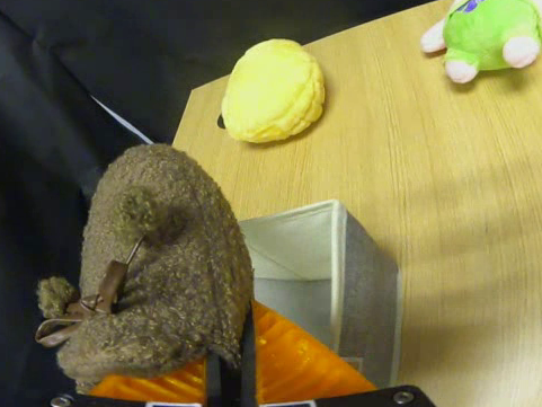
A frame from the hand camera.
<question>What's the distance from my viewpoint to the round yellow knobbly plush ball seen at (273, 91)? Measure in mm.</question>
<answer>480 millimetres</answer>
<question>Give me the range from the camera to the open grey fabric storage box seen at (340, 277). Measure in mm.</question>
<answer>208 millimetres</answer>
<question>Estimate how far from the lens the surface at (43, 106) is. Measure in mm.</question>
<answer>795 millimetres</answer>
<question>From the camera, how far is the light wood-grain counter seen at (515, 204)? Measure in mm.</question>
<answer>322 millimetres</answer>
